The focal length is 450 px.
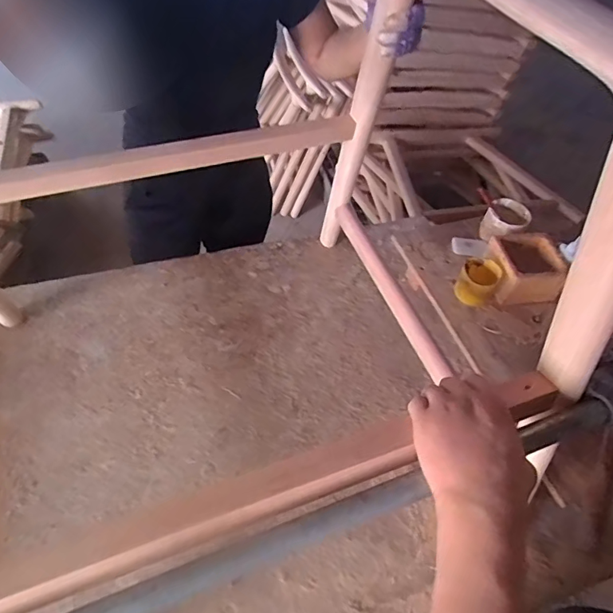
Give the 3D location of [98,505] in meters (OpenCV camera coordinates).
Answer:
(-0.313, 0.299, 0.672)

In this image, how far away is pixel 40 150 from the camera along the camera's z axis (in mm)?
2076

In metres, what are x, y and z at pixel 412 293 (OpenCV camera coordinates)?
(0.229, -0.029, 0.964)

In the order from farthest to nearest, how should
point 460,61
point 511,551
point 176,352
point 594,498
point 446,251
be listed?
point 460,61 > point 446,251 > point 176,352 > point 594,498 > point 511,551

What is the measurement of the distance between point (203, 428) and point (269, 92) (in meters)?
1.790

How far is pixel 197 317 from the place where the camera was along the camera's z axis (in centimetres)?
89.7

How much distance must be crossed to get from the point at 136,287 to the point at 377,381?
53.1 cm

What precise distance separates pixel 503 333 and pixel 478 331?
0.047 meters

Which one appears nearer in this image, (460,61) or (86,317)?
(86,317)

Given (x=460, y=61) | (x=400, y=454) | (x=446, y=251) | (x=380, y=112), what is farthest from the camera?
(x=380, y=112)

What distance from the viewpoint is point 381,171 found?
184.9cm

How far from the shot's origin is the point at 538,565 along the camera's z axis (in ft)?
2.138

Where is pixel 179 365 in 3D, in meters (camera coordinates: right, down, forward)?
(-0.235, 0.110, 0.827)

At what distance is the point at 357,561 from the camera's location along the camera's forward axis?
642 millimetres

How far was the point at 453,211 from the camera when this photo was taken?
153.2 centimetres

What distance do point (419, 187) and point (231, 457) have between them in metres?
1.764

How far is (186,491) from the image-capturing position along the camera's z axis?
0.696 m

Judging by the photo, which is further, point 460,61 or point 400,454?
point 460,61

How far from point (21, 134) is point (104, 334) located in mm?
1590

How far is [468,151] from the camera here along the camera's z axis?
1.988 metres

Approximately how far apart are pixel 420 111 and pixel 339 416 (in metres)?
1.830

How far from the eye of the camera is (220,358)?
84.3cm
